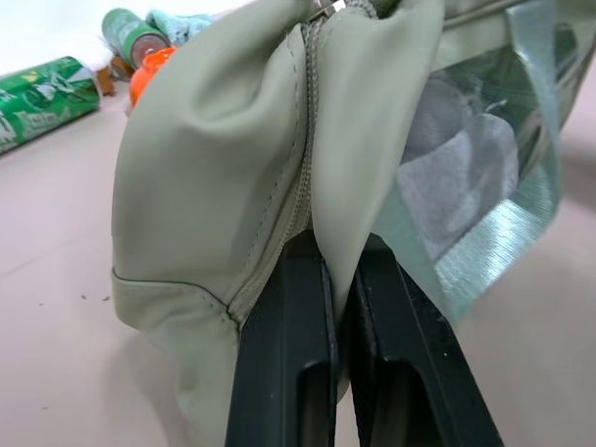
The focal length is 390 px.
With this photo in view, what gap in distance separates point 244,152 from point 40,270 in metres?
0.212

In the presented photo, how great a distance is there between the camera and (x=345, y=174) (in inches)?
3.05

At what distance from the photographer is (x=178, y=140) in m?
0.091

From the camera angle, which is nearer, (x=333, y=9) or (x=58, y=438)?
(x=333, y=9)

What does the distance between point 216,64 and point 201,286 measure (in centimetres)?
6.4

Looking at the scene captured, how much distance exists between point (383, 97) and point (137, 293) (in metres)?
0.095

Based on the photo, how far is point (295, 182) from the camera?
0.099m

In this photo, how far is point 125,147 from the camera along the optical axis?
9.7 centimetres

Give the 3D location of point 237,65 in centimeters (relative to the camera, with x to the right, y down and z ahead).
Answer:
(-1.5, -3.9, 9.4)

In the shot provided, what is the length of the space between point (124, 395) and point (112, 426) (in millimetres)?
14

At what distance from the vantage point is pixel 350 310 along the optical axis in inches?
2.78

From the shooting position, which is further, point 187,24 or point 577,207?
point 187,24

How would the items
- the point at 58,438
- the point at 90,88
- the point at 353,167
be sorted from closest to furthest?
1. the point at 353,167
2. the point at 58,438
3. the point at 90,88

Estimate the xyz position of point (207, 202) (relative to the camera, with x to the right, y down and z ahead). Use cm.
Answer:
(-2.4, -0.6, 10.2)

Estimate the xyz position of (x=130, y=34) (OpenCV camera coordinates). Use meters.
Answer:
(-0.190, -0.215, 0.432)

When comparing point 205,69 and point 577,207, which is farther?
point 577,207

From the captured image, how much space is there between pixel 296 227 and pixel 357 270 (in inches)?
1.29

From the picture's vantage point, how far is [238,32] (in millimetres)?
94

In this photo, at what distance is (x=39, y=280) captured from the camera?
231mm

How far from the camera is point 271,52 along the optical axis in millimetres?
96

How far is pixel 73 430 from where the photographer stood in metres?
0.166

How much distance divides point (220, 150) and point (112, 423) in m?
0.145

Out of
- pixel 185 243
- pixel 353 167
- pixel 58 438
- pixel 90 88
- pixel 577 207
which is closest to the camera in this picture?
pixel 353 167
